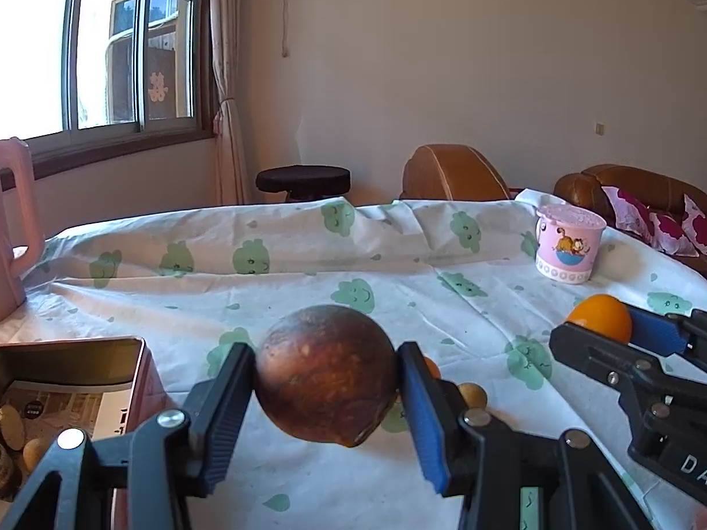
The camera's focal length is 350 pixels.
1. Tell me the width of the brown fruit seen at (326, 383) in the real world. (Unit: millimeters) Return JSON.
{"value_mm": 44}
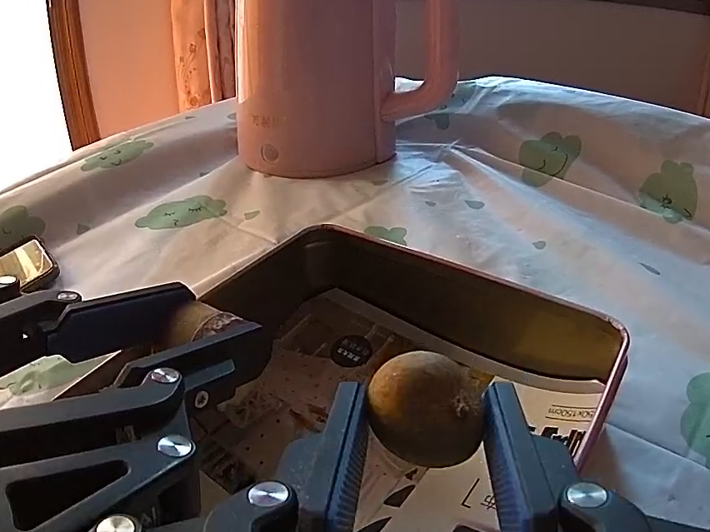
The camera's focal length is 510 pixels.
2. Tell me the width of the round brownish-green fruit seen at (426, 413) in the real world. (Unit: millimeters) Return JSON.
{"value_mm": 25}
